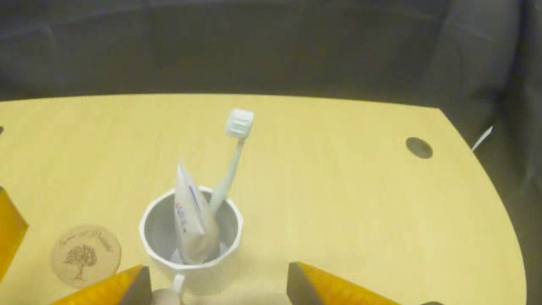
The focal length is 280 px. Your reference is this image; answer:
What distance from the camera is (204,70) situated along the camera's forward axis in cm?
53.8

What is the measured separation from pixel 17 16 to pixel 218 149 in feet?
2.26

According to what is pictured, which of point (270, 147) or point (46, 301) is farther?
point (270, 147)

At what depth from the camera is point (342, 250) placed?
276mm

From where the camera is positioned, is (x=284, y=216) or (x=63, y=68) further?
(x=63, y=68)

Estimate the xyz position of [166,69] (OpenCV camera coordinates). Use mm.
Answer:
(-220, -207, 533)

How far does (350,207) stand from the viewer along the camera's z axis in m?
0.32

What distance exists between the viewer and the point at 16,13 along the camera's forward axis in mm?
360

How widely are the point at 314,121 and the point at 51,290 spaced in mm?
470

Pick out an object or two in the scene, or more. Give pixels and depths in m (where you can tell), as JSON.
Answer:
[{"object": "toothpaste tube", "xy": [193, 220]}, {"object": "wooden desktop", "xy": [336, 178], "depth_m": 0.357}, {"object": "round cork coaster", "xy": [84, 254], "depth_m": 0.229}, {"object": "white toothbrush", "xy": [240, 123]}]

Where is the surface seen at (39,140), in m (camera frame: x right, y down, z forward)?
(-0.411, -0.026, 0.353)

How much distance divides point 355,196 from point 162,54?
482 mm

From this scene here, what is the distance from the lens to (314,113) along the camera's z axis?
1.543 feet

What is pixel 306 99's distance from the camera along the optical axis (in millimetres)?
507

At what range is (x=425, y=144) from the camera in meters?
0.43

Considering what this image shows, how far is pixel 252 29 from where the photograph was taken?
0.47 m

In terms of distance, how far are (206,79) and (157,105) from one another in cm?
14.5

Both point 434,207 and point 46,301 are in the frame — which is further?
point 434,207
